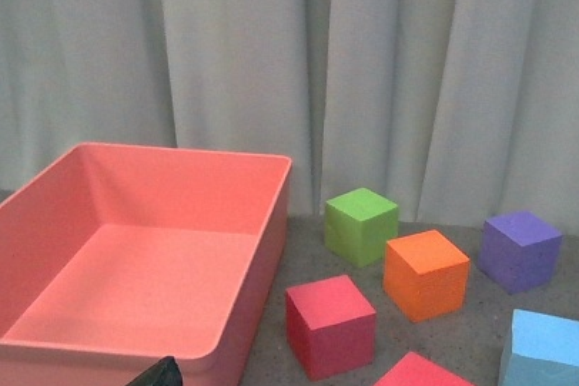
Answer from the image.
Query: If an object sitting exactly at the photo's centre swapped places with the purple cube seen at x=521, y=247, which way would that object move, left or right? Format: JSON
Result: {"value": "right"}
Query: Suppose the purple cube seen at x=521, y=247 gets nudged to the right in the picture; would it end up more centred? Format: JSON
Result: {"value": "no"}
